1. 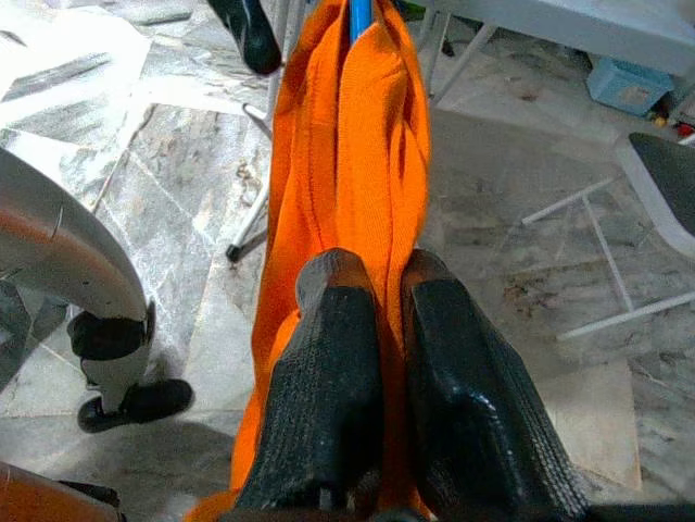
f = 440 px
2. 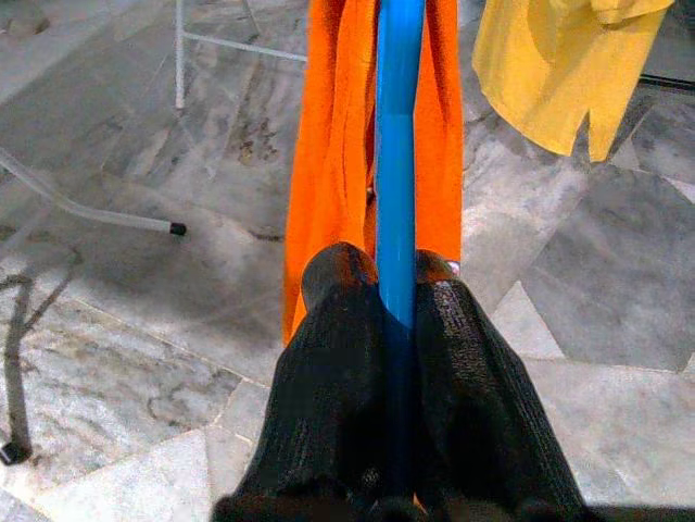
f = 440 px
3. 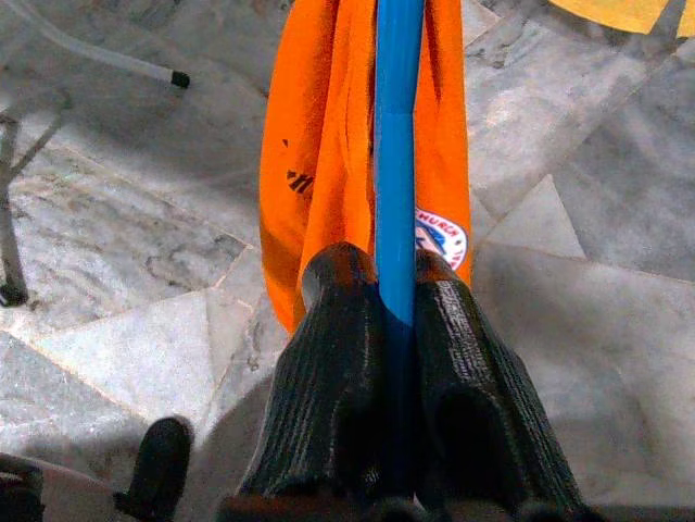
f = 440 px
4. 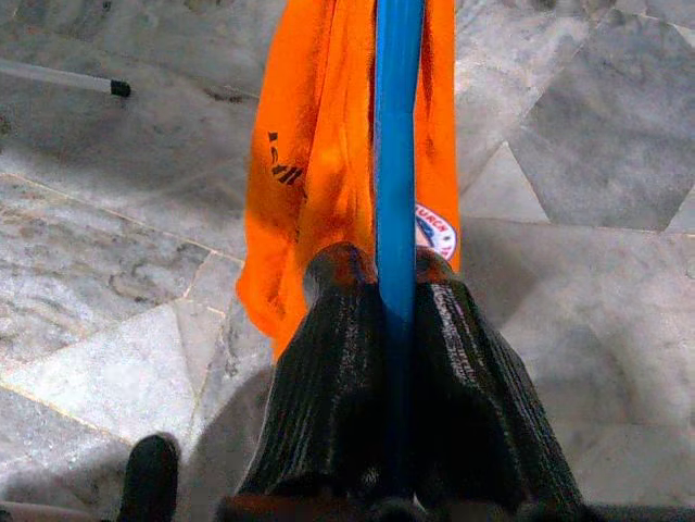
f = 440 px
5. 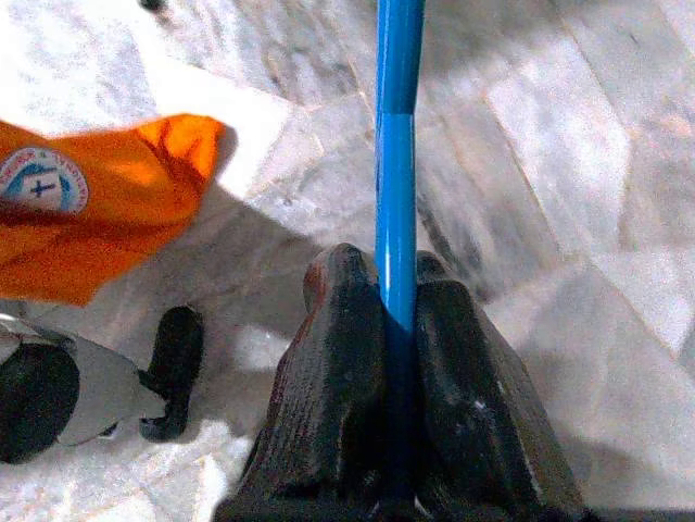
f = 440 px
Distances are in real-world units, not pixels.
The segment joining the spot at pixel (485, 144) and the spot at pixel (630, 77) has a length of 24.1 cm.
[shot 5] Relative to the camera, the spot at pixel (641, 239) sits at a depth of 65.0 cm.
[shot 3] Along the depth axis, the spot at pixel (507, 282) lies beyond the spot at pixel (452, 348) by 66.4 cm.
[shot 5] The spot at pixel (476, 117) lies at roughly 66.9 cm from the camera.
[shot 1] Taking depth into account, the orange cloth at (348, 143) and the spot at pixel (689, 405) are 135.9 cm apart.
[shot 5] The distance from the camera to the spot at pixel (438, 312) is 6.9 cm.
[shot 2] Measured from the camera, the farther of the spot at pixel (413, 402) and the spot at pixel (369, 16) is the spot at pixel (369, 16).
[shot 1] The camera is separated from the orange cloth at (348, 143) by 11.2 cm.
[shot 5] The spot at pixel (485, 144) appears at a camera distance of 66.7 cm.
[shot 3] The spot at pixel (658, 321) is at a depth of 71.6 cm.
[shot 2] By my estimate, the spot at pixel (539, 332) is 80.2 cm from the camera.
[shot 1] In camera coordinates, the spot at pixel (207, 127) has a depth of 132.5 cm.
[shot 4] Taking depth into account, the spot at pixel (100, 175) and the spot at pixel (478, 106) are 69.1 cm apart.
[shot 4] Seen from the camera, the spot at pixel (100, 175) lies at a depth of 76.6 cm.
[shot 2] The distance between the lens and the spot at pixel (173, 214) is 98.4 cm.
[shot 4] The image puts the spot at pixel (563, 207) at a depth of 76.1 cm.
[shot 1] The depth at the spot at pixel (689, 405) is 109.4 cm.
